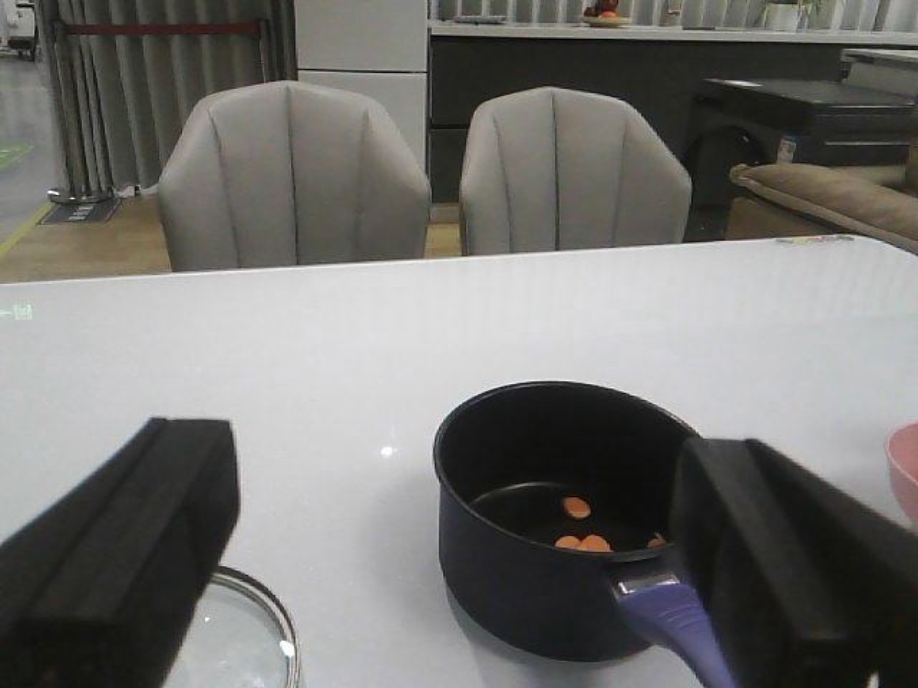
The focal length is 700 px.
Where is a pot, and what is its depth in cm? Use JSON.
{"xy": [527, 445], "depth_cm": 50.5}
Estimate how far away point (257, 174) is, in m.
1.315
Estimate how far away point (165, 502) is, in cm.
8.4
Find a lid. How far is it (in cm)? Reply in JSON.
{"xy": [240, 644], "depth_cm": 39.5}
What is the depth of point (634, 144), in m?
1.415
